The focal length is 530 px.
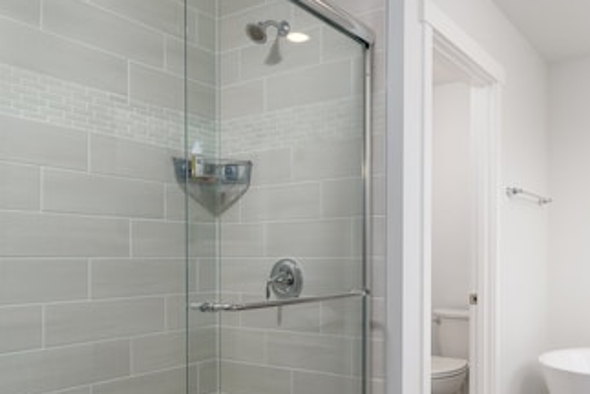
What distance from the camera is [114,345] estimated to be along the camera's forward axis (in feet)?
6.97

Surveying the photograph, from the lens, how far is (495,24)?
2.73 metres

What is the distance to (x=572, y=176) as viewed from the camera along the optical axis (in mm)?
3234

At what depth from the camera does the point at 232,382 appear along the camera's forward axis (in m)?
1.75

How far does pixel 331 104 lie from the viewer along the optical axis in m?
2.01

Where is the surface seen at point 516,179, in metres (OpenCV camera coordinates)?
(1.27, -0.10, 2.87)

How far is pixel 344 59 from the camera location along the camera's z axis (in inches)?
80.2

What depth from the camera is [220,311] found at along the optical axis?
5.34ft

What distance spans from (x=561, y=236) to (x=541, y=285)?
37 cm

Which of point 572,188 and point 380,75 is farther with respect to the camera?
point 572,188

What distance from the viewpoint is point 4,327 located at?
1.88m

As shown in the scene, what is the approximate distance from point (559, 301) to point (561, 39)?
5.49ft

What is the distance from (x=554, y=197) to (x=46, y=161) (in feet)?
9.39

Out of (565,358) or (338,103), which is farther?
(565,358)

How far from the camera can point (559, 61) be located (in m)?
3.35

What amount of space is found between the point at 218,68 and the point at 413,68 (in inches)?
29.2

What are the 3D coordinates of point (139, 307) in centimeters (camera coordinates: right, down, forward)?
(-57, 43, 218)

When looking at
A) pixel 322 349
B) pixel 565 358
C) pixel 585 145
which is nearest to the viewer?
pixel 322 349

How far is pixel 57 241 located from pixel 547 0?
8.11 ft

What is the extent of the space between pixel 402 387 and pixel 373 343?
0.20 meters

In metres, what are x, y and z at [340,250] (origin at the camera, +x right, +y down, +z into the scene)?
(0.18, 0.20, 1.98)

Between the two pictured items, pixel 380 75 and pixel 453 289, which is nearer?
pixel 380 75

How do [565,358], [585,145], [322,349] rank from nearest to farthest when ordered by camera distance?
[322,349], [565,358], [585,145]
